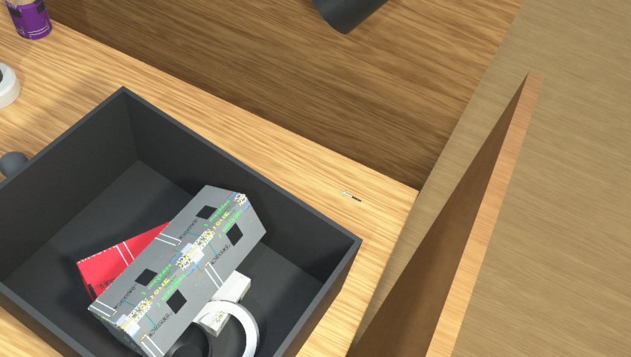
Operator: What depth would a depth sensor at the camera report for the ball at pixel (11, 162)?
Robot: 855 mm.
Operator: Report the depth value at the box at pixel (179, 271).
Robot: 642 mm.
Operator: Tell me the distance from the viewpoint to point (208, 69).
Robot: 1211 mm.
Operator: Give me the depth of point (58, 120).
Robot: 957 mm.
